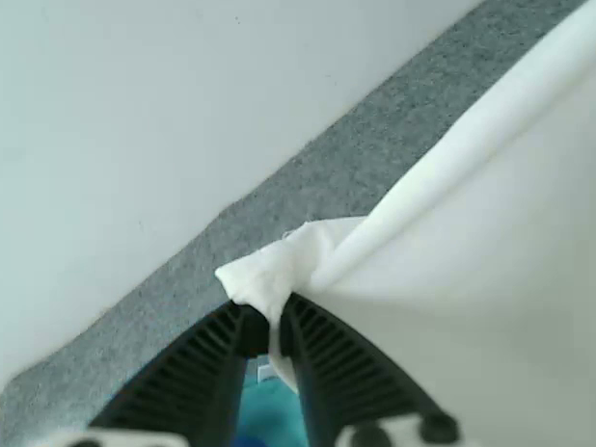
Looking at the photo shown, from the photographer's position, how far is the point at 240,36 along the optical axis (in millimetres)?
352

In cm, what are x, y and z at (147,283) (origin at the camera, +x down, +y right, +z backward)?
(6.4, -16.1, -46.5)

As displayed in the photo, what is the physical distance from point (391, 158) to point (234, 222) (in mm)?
165

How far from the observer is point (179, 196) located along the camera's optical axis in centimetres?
43.7

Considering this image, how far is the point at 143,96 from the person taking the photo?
1.189 ft

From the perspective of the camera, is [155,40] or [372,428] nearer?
[372,428]

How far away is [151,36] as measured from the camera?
0.333 metres

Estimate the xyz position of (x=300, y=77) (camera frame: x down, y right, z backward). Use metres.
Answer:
(-0.131, 0.002, -0.390)

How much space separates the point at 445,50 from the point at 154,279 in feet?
1.173

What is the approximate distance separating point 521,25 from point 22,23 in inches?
14.48

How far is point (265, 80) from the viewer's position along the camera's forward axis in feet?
1.257

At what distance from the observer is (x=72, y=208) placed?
41.2 cm

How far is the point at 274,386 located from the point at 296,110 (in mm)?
248

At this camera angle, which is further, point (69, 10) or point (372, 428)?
point (69, 10)

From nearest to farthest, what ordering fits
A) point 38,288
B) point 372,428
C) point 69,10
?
1. point 372,428
2. point 69,10
3. point 38,288

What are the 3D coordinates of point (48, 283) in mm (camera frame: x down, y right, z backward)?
(64, -266, -464)

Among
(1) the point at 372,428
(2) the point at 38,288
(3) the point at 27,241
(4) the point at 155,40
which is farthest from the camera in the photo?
(2) the point at 38,288

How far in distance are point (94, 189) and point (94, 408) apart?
208 millimetres

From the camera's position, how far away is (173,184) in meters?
0.426

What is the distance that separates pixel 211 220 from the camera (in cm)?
46.5

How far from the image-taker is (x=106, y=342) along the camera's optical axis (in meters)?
0.456

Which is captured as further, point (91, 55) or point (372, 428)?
point (91, 55)

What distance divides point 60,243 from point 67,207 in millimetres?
47
